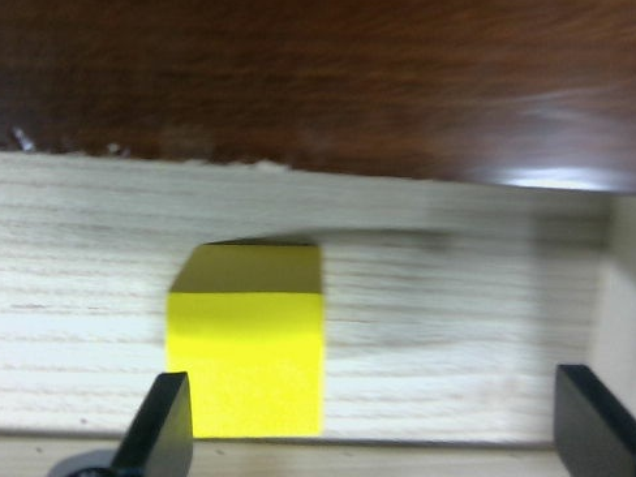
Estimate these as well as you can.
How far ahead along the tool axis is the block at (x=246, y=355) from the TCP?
Looks like 28 mm.
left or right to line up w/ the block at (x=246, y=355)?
The block at (x=246, y=355)? left.
